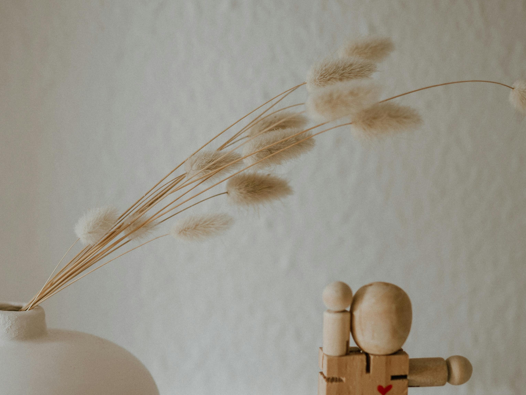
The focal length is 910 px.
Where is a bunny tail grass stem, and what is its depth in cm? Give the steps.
Pixel: (145, 204)
Opposite edges: (29, 305), (303, 84)
Size in the image = sqrt((303 - 29)**2 + (305 - 84)**2) = 352 px
Real size ~ 18.6 cm
Distance from the camera = focal length * real size / size in the image = 910 * 18.6 / 352 = 48.1 cm
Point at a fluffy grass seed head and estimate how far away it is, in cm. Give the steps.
Pixel: (277, 147)
Opposite edges: (245, 153), (313, 138)
Size in the image = sqrt((313 - 245)**2 + (153 - 138)**2) = 70 px
Real size ~ 3.5 cm
Distance from the camera = focal length * real size / size in the image = 910 * 3.5 / 70 = 45.5 cm
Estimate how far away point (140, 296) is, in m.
0.648
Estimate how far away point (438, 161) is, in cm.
62.1
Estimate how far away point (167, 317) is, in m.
0.650
